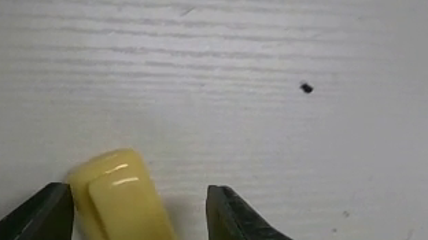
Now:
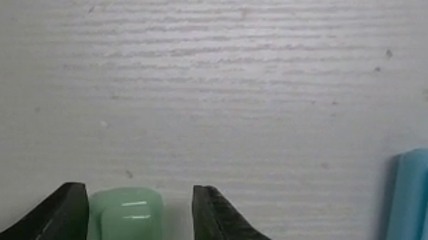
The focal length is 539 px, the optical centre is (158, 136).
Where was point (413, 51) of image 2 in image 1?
[369, 213]
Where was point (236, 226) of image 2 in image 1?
on the gripper
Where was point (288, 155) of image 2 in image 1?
out of view
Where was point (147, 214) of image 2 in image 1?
moved
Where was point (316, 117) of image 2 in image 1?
out of view
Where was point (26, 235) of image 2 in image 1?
on the gripper
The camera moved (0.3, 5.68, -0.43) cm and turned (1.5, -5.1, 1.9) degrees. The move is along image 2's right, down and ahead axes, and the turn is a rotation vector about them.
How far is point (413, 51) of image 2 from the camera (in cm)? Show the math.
Match in image 1: (369, 213)
Lens distortion: small
With the camera's turn undone = (369, 213) rotated by (-1.5, 5.1, -1.9) degrees = (430, 223)
Disparity in y = 223 - 51 = 172 px
Pixels from centre = 223 - 136 = 87 px
Depth = (focal length * move down - pixels from centre * move ahead) / disparity = (539 * 5.68 - 87 * (-0.43)) / 172 = (3061.52 - (-37.41)) / 172 = 3098.93 / 172 = 18.0 cm
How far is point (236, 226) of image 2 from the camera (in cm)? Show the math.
Match in image 1: it moves with the camera, so can't triangulate
Depth: about 10.7 cm
